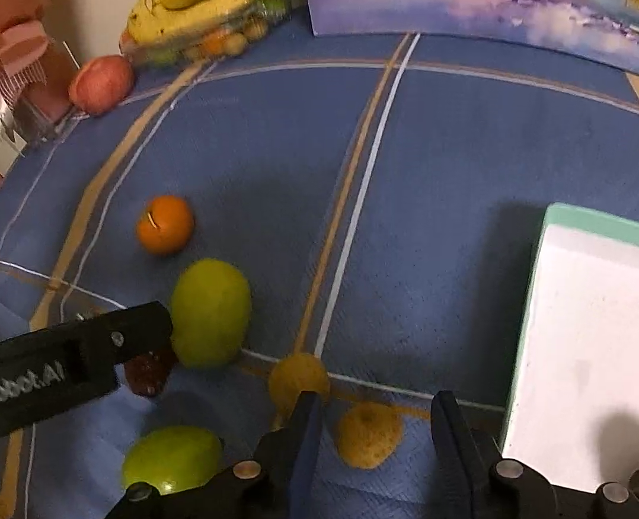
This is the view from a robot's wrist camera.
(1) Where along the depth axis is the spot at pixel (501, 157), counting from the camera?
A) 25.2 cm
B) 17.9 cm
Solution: B
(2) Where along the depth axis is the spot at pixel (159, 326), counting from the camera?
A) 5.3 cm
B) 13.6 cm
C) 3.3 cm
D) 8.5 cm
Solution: B
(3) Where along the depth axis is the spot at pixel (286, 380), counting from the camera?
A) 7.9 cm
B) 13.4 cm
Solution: B
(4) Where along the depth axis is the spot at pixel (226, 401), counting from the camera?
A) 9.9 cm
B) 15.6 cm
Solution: B
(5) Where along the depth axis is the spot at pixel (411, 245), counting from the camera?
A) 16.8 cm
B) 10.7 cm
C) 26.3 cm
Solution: A
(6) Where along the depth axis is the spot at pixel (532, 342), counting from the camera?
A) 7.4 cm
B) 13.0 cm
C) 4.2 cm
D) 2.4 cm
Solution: B
